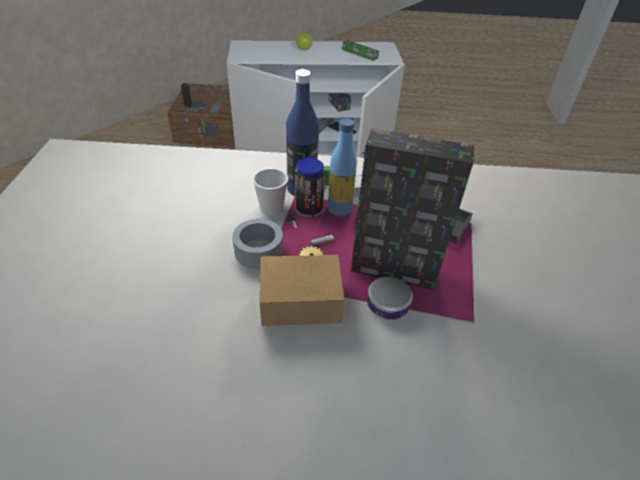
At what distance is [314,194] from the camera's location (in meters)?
1.05

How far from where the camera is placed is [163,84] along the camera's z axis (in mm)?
3199

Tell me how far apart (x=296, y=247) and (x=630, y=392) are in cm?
67.2

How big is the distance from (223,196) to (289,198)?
0.533 ft

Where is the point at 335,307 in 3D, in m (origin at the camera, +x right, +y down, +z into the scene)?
(0.028, 0.122, 0.847)

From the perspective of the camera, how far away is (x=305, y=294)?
2.756ft

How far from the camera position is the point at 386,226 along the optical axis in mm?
871

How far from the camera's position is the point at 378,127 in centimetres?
222.1

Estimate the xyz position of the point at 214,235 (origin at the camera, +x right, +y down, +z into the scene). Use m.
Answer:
(-0.237, -0.010, 1.048)

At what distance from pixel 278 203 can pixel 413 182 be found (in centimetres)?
38.3

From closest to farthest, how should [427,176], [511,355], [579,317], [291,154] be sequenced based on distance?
[427,176]
[511,355]
[579,317]
[291,154]

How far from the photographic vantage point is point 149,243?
1.02 m

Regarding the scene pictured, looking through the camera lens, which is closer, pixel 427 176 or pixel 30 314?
pixel 427 176

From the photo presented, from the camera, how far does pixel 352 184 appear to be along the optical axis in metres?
1.06

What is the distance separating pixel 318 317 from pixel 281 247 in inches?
7.65

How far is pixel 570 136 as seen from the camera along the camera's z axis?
3.14 meters

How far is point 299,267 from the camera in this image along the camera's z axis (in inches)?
34.93

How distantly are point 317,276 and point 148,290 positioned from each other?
1.121 feet

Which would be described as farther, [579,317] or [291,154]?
[291,154]

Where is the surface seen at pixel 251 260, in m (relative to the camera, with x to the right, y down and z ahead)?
(-0.141, 0.042, 0.959)

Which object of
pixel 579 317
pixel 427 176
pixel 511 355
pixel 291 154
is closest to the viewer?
pixel 427 176

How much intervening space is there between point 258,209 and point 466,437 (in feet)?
2.17
